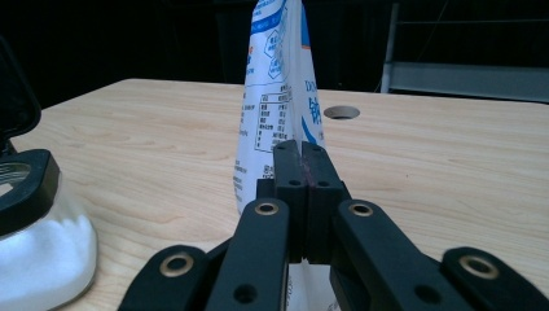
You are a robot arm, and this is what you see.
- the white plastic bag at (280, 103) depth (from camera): 135 millimetres
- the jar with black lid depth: 181 millimetres
